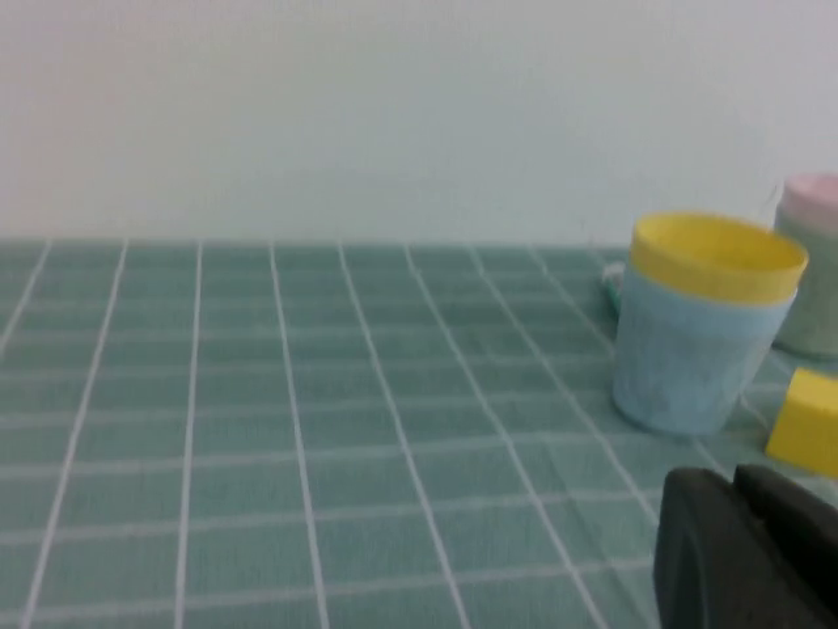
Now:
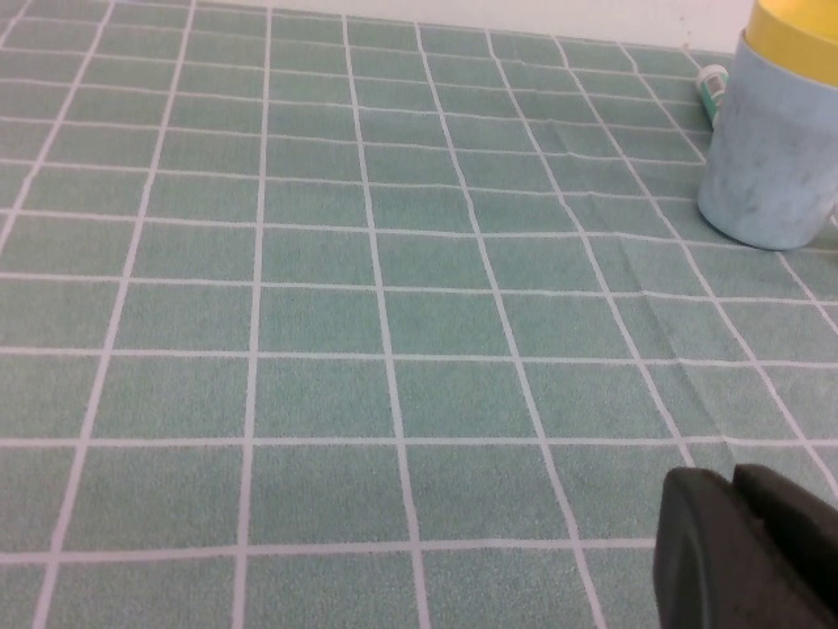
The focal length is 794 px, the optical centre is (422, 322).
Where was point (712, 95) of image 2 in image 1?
[617, 291]
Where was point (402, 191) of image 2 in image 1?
[330, 411]
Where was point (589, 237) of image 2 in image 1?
[514, 442]
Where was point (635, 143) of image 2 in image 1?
[550, 342]
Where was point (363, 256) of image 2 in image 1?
[292, 483]
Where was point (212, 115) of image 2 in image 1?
[143, 353]
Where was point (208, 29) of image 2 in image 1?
[140, 268]
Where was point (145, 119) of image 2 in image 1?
[75, 365]
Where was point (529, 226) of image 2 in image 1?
[455, 434]
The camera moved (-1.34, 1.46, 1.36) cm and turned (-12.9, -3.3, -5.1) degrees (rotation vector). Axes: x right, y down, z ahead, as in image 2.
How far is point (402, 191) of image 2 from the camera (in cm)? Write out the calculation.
Same point in image 1: (330, 411)
Lens distortion: small
Without the rotation = (330, 411) rotated by (12.9, 3.3, 5.1) degrees = (377, 225)
Disparity in y = 225 - 191 = 34 px
Pixels from centre = 225 - 322 = -97 px
Depth = (focal length × move down - pixels from centre × move ahead) / disparity = (794 × 1.46 - (-97) × 1.36) / 34 = (1159.24 - (-131.92)) / 34 = 1291.16 / 34 = 38.0 cm
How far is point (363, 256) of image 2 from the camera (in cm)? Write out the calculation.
Same point in image 1: (292, 483)
Lens distortion: small
Without the rotation = (292, 483) rotated by (12.9, 3.3, 5.1) degrees = (335, 292)
Disparity in y = 292 - 256 = 36 px
Pixels from centre = 292 - 322 = -30 px
Depth = (focal length × move down - pixels from centre × move ahead) / disparity = (794 × 1.46 - (-30) × 1.36) / 36 = (1159.24 - (-40.8)) / 36 = 1200.04 / 36 = 33.3 cm
